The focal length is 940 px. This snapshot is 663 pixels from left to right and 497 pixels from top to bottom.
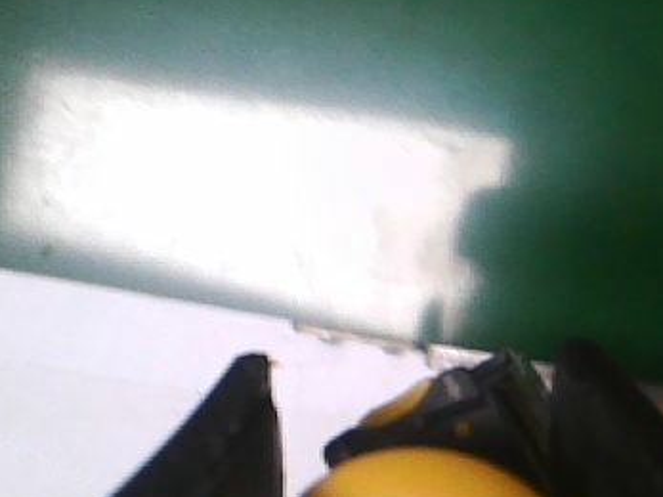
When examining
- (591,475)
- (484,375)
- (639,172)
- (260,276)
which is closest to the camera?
(591,475)

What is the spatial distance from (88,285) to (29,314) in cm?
9.0

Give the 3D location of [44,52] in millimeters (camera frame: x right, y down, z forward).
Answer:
(-71, -49, 239)

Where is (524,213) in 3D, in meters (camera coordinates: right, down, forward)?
(0.044, -0.008, 0.213)

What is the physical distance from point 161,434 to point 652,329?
0.543 feet

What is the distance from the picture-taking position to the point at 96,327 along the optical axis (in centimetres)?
31.3

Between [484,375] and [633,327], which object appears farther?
[633,327]

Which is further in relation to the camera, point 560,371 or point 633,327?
point 633,327

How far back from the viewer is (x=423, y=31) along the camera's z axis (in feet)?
0.713

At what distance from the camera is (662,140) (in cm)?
20.6

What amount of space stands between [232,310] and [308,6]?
0.075 metres

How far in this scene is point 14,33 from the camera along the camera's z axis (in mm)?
240

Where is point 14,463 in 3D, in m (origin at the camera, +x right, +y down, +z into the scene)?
(-0.101, 0.068, 0.320)

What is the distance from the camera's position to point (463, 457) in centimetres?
9.8

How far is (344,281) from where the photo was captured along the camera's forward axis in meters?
0.223

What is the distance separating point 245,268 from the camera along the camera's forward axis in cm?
22.8

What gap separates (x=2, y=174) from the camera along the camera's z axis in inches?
9.51

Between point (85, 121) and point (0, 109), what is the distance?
2.2 cm

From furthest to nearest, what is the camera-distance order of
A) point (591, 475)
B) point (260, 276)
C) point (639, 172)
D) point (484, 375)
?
point (260, 276) > point (639, 172) > point (484, 375) > point (591, 475)

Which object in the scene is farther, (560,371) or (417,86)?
(417,86)

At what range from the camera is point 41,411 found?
31.8 centimetres

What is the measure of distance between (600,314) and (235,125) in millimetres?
97
